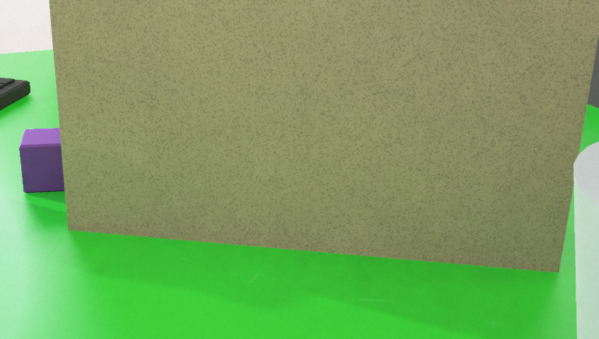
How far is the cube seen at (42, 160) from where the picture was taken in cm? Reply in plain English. 56.3 cm, roughly.
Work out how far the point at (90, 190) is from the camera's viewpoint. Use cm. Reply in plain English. Close to 50.8 cm.
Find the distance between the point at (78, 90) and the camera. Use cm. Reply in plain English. It's about 48.4 cm away.
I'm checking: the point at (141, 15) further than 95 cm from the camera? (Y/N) N
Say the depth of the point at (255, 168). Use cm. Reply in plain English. The depth is 48.8 cm.
